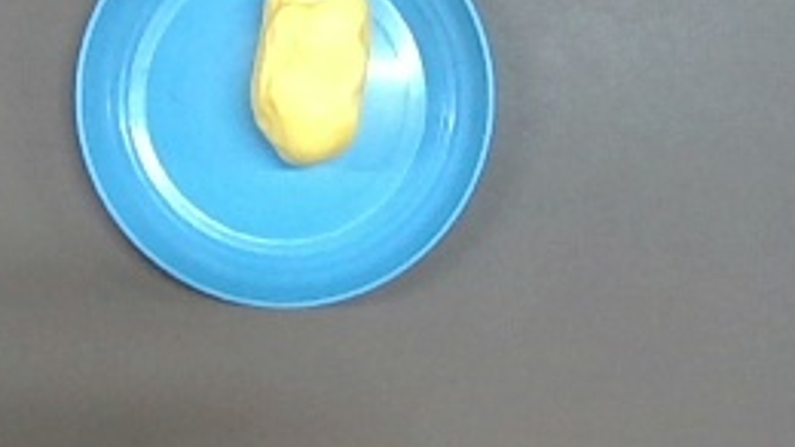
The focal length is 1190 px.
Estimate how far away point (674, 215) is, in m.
0.587
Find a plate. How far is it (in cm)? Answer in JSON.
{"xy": [246, 225], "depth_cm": 58.4}
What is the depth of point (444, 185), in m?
0.574
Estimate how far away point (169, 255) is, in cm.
57.7
